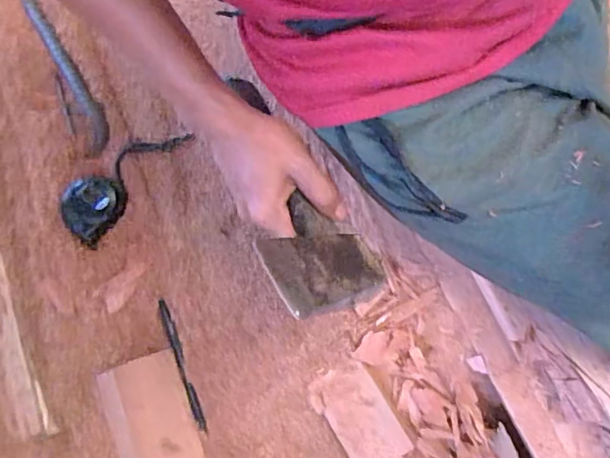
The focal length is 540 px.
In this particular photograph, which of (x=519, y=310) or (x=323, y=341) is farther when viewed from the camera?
(x=323, y=341)

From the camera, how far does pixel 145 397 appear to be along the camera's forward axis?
0.572 meters

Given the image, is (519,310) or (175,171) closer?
(519,310)

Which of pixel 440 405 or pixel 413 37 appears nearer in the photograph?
pixel 413 37

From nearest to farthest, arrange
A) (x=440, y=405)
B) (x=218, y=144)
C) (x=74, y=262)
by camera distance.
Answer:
(x=218, y=144), (x=440, y=405), (x=74, y=262)

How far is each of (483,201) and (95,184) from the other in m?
0.438

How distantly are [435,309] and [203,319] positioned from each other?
9.98 inches

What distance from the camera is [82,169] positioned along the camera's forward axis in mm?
655

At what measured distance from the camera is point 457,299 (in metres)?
0.571

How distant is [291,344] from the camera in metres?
0.593

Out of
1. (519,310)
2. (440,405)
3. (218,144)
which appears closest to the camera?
(218,144)

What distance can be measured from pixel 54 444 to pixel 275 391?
23.1 cm

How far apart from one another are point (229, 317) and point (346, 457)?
0.637ft

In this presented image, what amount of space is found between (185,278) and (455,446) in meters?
0.346

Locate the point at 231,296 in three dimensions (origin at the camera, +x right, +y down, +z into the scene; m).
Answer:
(-0.078, 0.075, 0.612)

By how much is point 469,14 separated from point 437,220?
16.0 cm

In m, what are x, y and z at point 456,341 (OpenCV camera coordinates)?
(0.164, 0.121, 0.571)

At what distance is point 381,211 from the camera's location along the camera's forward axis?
1.993ft

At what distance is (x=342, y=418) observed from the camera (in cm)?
56.7

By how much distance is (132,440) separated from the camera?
56.7 centimetres

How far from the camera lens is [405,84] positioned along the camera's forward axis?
0.386 m

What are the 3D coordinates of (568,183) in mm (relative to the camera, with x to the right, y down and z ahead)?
(195, -34, 384)

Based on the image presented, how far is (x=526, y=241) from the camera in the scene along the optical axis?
41.5 cm
